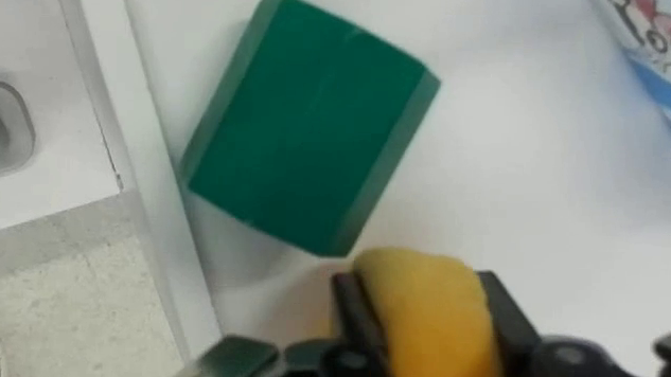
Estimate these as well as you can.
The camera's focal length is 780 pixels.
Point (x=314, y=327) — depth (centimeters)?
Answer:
18.6 cm
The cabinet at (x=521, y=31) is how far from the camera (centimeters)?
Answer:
18.8 cm
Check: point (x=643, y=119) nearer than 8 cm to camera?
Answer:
no
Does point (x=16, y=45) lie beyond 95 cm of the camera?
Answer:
no
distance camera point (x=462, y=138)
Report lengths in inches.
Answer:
7.5 in
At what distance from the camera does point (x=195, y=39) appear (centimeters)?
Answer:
16.3 cm
